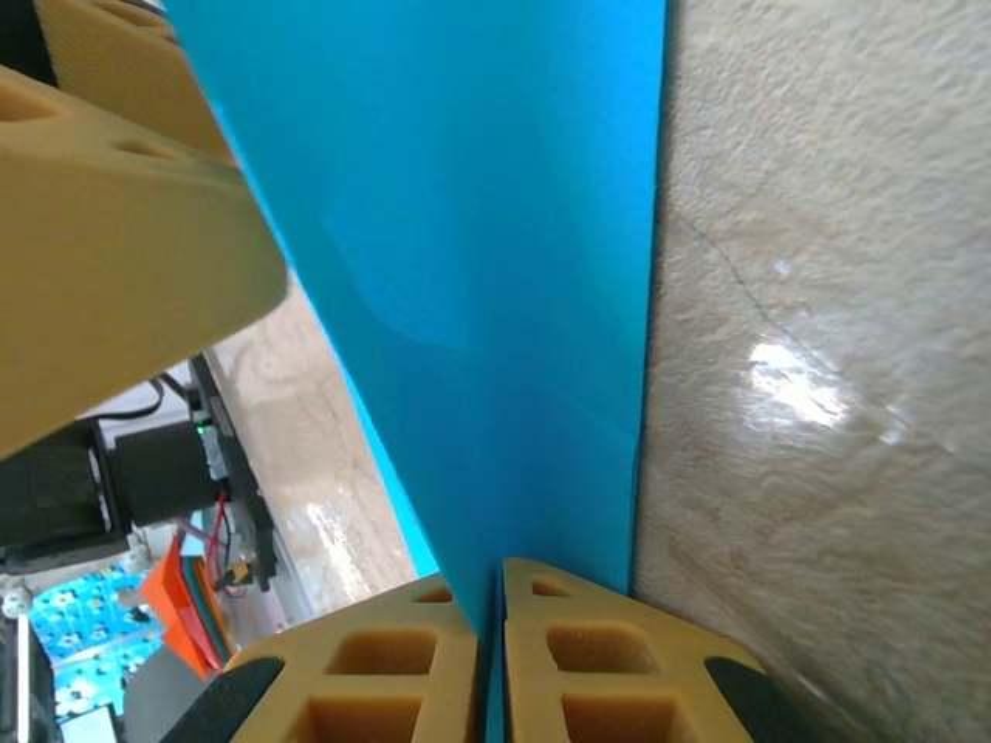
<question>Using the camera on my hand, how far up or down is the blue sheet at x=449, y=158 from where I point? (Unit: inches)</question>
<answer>2.5 in up.</answer>
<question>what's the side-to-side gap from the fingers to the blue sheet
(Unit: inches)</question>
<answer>0.2 in left.</answer>
